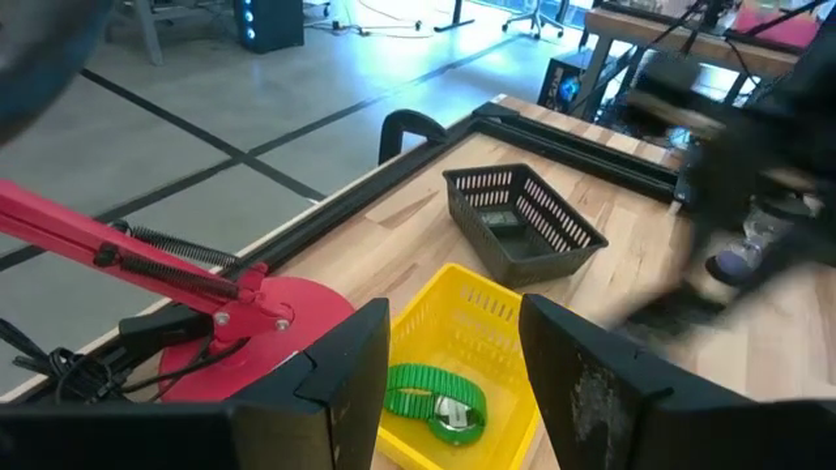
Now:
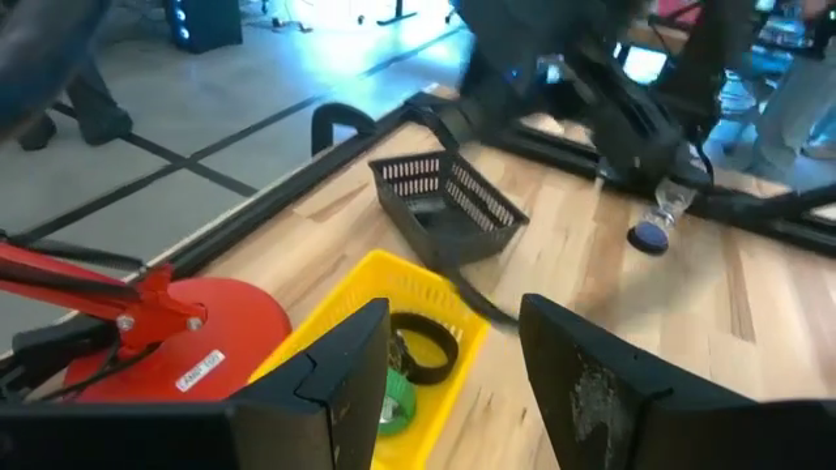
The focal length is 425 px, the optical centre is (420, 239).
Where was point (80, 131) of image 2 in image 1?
[150, 123]
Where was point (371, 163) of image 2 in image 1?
[445, 173]
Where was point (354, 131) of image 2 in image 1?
[424, 138]
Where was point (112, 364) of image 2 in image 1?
[204, 356]
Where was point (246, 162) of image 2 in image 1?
[302, 161]
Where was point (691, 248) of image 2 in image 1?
[781, 283]
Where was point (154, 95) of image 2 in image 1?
[220, 92]
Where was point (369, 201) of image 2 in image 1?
[438, 211]
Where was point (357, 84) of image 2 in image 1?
[412, 89]
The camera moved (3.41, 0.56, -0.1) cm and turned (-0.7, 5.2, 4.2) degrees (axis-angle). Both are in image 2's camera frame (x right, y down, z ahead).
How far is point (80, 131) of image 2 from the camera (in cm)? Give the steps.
Same point in image 1: (150, 123)
Lens distortion: small
Corrected for the turn = (150, 123) rotated by (0.7, -5.2, -4.2) degrees = (83, 132)
Parallax in x = 83 - 80 = 3 px, too small to triangulate
Estimated depth ≈ 214.5 cm
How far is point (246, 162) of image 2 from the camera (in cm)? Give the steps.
Same point in image 1: (302, 161)
Lens distortion: small
Corrected for the turn = (302, 161) rotated by (0.7, -5.2, -4.2) degrees = (253, 164)
Parallax in x = 253 - 246 = 7 px, too small to triangulate
Estimated depth ≈ 209.3 cm
